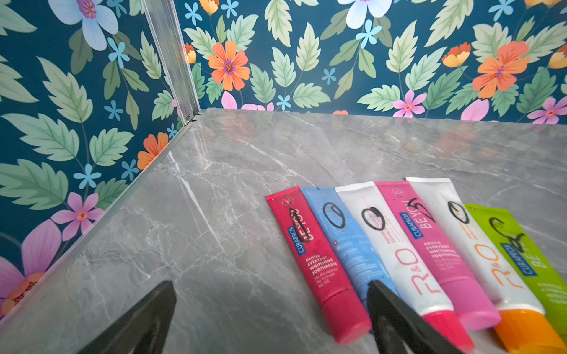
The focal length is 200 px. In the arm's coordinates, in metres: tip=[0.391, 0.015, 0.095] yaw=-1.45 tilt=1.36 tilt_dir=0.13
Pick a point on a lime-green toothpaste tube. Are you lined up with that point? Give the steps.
Lime-green toothpaste tube: pixel (497, 221)
Spot straight below the gripper: (278, 342)
Offset right in the image: about 0.224 m
Offset up in the image: about 0.089 m
Image right, in the arm's axes = (cos(yaw), sin(yaw)) = (cos(-1.45), sin(-1.45)) = (0.121, -0.993)
Image up, in the arm's axes = (-sin(yaw), cos(yaw)) = (0.993, 0.121)
Move = offset right * image right + offset up * image up = 0.224 * (0.121, -0.993) + 0.089 * (0.993, 0.121) = (0.115, -0.212) m
Target = tip + move = (0.391, 0.015) + (0.115, -0.212) = (0.506, -0.197) m
Distance to move = sqrt(0.115^2 + (-0.212)^2) = 0.241 m
Lined up (within 0.02 m)? 0.241 >= 0.02, so no
